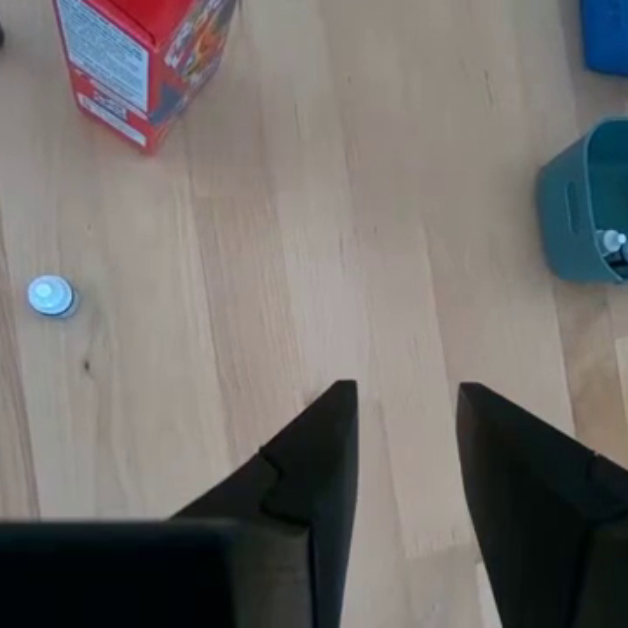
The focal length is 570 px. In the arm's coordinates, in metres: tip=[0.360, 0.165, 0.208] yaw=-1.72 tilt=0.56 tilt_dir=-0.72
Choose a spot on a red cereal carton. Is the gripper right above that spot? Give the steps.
Red cereal carton: pixel (143, 44)
Spot straight below the gripper: (252, 383)
Error right in the image: about -0.059 m
Error up in the image: about 0.122 m
Image right, in the arm's axes = (cos(yaw), sin(yaw)) = (cos(-1.72), sin(-1.72)) = (-0.149, -0.989)
Image up, in the arm's axes = (-sin(yaw), cos(yaw)) = (0.989, -0.149)
Move = error right * image right + error up * image up = -0.059 * (-0.149, -0.989) + 0.122 * (0.989, -0.149) = (0.129, 0.040) m
New position = tip + move = (0.360, 0.165) + (0.129, 0.040) = (0.489, 0.205) m
Length of the move = sqrt(0.129^2 + 0.040^2) = 0.135 m
Lined up (within 0.02 m)? 0.135 >= 0.02, so no
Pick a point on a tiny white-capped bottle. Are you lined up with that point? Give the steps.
Tiny white-capped bottle: pixel (51, 293)
Spot straight below the gripper: (252, 383)
Error right in the image: about -0.097 m
Error up in the image: about 0.040 m
Image right, in the arm's axes = (cos(yaw), sin(yaw)) = (cos(-1.72), sin(-1.72)) = (-0.149, -0.989)
Image up, in the arm's axes = (-sin(yaw), cos(yaw)) = (0.989, -0.149)
Move = error right * image right + error up * image up = -0.097 * (-0.149, -0.989) + 0.040 * (0.989, -0.149) = (0.054, 0.090) m
New position = tip + move = (0.360, 0.165) + (0.054, 0.090) = (0.414, 0.255) m
Length of the move = sqrt(0.054^2 + 0.090^2) = 0.105 m
Lined up (within 0.02 m)? 0.105 >= 0.02, so no
